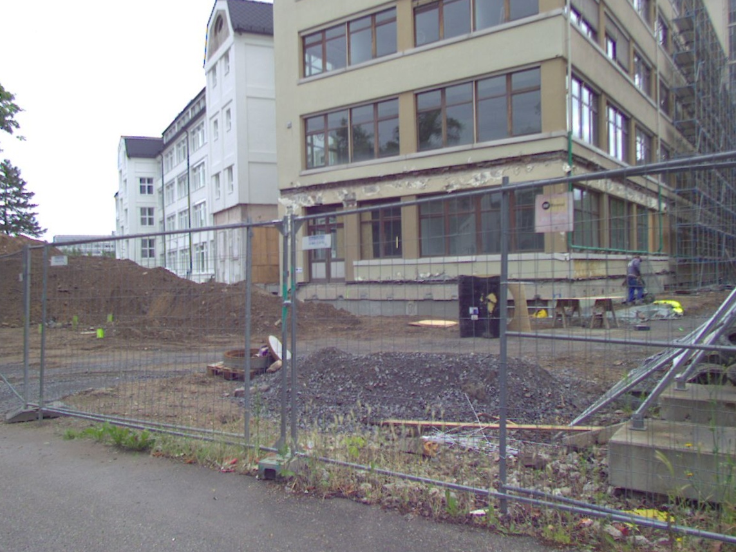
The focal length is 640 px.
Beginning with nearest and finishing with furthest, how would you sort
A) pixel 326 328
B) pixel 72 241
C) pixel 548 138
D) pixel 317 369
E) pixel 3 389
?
pixel 72 241 → pixel 317 369 → pixel 3 389 → pixel 326 328 → pixel 548 138

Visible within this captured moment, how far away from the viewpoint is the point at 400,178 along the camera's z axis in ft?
89.5

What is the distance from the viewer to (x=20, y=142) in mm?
22486

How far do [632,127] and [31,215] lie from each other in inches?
2689

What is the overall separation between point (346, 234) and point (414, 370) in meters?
21.3

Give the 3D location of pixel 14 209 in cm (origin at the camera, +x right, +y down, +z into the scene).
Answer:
(-4296, -792, 7364)

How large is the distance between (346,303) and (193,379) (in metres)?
19.9

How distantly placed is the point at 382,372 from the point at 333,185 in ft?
72.1

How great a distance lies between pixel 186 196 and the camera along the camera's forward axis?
68.6 meters

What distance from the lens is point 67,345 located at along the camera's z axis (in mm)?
14434

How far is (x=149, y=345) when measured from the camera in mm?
14770

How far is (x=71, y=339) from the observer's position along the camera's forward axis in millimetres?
16394

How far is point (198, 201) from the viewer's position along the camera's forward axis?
6362 cm

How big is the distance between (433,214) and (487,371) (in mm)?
19526

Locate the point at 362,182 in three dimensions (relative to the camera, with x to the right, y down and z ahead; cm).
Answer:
(-31, -399, 2837)

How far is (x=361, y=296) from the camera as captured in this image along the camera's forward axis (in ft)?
93.0

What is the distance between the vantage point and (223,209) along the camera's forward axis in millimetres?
44252

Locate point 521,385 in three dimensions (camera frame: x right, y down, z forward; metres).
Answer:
(1.66, 1.17, 7.29)

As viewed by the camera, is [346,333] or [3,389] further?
[346,333]

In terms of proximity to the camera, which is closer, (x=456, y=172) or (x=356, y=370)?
(x=356, y=370)

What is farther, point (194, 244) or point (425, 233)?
point (194, 244)

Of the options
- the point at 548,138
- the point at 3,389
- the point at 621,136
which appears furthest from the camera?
the point at 621,136

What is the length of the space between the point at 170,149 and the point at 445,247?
185ft
